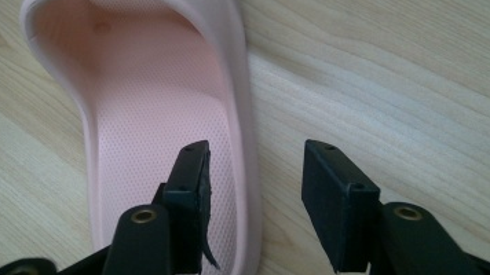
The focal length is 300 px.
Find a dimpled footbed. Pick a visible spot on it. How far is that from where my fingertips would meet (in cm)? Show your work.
Where the fingertips would meet: at (255, 160), depth ~ 11.2 cm
Dimpled footbed: at (128, 51), depth ~ 17.9 cm
Ahead = object depth - fingertip depth = 17.9 - 11.2 = 6.7 cm
Right of the fingertips ~ -7.1 cm
Down from the fingertips ~ -6.1 cm
Distance = sqrt(ahead**2 + right**2 + down**2) = sqrt(6.7**2 + (-7.1)**2 + (-6.1)**2) = 11.5 cm
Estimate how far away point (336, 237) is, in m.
0.076
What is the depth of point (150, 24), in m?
0.186
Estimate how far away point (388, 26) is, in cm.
18.6
